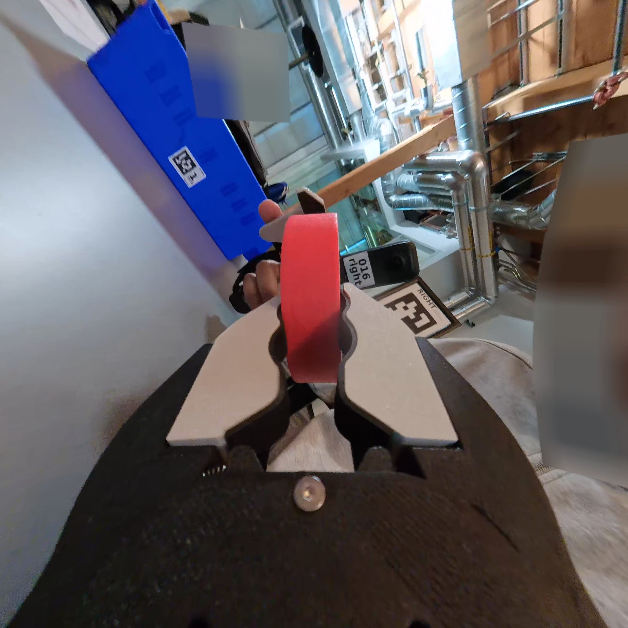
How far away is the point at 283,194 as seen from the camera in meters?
2.013

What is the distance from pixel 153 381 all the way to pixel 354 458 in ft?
0.702

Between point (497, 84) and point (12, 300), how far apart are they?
153.59 inches

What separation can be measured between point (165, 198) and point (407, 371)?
340 millimetres

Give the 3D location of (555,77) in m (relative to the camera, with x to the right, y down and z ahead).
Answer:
(2.014, -1.979, 2.200)

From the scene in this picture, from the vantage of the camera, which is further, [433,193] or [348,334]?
[433,193]

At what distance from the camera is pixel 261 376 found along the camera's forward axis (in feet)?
0.261

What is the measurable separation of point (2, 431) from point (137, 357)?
66mm

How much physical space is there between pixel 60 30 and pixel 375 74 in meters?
5.065

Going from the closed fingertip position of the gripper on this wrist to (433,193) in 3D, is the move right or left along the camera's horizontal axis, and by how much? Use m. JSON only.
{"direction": "right", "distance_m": 1.450}

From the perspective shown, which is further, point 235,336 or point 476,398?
point 235,336

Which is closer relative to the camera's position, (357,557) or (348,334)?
(357,557)

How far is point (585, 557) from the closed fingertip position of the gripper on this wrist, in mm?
285

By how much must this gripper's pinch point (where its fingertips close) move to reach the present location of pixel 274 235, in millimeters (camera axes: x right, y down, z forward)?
(-32, -57, 80)

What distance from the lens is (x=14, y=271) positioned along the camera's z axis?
108 millimetres

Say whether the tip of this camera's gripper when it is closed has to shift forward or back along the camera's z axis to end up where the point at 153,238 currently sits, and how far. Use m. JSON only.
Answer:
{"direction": "forward", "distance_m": 0.088}

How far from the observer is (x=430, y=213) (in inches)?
160.05

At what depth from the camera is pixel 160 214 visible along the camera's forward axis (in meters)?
0.274

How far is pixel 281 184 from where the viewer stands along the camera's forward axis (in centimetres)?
206.8

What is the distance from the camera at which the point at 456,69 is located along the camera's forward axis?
6.805ft

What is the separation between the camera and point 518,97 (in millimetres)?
2226

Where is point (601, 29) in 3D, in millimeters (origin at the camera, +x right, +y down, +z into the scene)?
(2045, -2021, 1875)

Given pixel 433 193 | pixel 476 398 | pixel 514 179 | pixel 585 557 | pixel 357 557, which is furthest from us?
pixel 433 193

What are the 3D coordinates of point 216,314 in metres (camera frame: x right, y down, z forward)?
(-0.102, 0.001, 0.274)

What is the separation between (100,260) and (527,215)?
117.55 inches

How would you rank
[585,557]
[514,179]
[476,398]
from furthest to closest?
[514,179] → [585,557] → [476,398]

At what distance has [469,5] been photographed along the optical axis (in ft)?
6.171
